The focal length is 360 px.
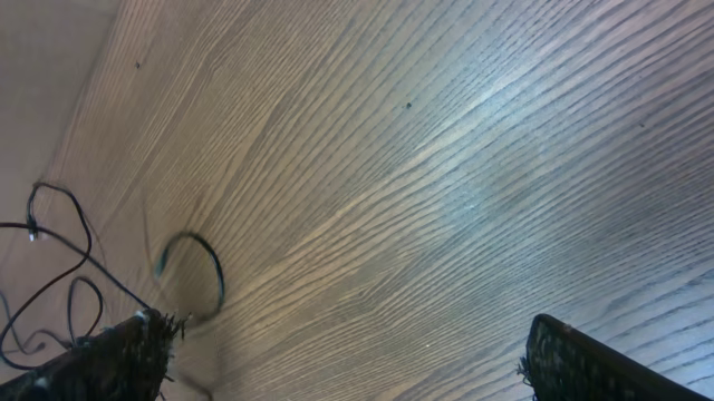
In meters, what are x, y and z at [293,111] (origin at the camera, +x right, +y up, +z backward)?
(-0.057, 0.083, -0.343)

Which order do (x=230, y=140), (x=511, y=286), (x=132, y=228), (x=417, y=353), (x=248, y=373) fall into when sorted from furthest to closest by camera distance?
(x=132, y=228), (x=248, y=373), (x=230, y=140), (x=417, y=353), (x=511, y=286)

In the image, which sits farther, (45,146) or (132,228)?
(45,146)

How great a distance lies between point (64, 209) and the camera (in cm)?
59.9

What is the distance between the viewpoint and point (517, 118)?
25.3 cm

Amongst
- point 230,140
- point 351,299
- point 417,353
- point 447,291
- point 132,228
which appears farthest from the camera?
point 132,228

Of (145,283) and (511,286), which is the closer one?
(511,286)

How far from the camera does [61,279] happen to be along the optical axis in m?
0.646

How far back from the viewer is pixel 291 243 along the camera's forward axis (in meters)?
0.371

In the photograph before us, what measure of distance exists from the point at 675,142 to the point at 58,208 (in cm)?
80.1

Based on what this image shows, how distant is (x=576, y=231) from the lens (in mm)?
246

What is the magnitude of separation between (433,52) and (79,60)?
0.477 metres

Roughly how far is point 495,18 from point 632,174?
0.136 meters

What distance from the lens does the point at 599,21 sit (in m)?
0.222

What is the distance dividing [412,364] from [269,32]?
0.336 meters

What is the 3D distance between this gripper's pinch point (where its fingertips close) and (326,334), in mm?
294

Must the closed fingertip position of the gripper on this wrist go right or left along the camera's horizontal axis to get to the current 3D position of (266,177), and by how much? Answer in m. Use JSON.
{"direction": "left", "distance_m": 0.090}

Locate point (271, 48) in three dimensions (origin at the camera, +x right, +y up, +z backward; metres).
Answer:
(-0.078, 0.144, -0.344)

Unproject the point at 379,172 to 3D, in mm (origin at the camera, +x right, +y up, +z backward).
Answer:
(22, 23, -311)

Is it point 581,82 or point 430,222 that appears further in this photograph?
point 430,222

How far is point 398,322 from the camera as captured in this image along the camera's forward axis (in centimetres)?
32.5

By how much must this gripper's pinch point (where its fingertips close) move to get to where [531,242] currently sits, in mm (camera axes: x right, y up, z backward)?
(129, 4, -166)

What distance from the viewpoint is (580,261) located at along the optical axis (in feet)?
0.811

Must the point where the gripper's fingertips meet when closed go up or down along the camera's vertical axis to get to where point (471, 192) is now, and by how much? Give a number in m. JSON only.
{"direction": "up", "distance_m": 0.040}

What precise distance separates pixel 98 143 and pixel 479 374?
0.566 metres

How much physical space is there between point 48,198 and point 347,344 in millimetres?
605

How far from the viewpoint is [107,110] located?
1.616 ft
